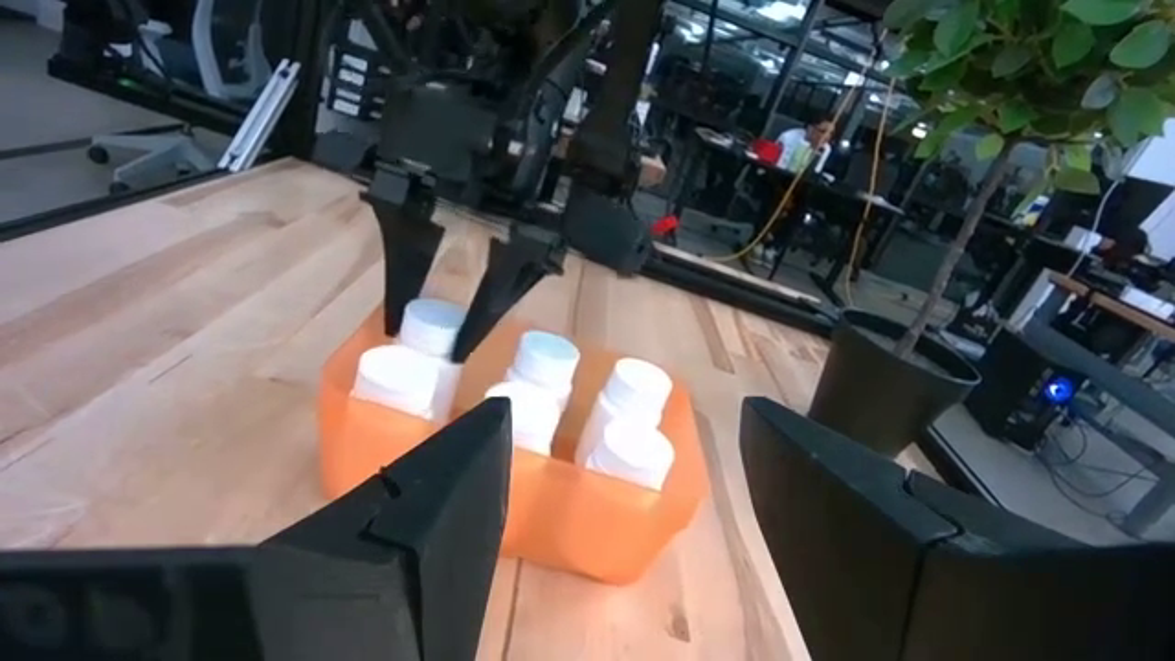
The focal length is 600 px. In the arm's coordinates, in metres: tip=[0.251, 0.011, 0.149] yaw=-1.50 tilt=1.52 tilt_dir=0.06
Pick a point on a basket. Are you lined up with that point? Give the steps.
Basket: at (533, 496)
Going straight down, the gripper lands: below the image
Offset right in the image ≈ 0.001 m
Offset up in the image ≈ 0.125 m
Image right, in the arm's axes = (cos(yaw), sin(yaw)) = (cos(-1.50), sin(-1.50)) = (0.071, -0.997)
Image up, in the arm's axes = (-sin(yaw), cos(yaw)) = (0.997, 0.071)
Move = offset right × image right + offset up × image up = 0.001 × (0.071, -0.997) + 0.125 × (0.997, 0.071) = (0.125, 0.008) m
Target = tip + move = (0.251, 0.011) + (0.125, 0.008) = (0.376, 0.019) m
Length of the move = √(0.125² + 0.008²) = 0.125 m
Lined up (within 0.02 m)? 0.125 ≥ 0.02, so no
